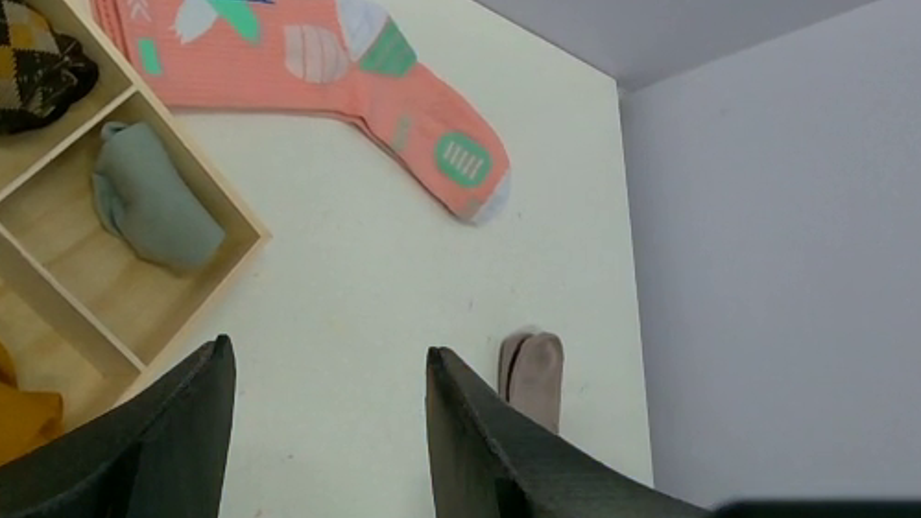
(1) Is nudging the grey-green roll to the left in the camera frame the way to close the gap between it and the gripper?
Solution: no
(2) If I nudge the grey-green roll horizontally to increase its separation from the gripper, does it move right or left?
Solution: left
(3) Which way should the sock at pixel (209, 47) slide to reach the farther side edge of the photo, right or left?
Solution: right
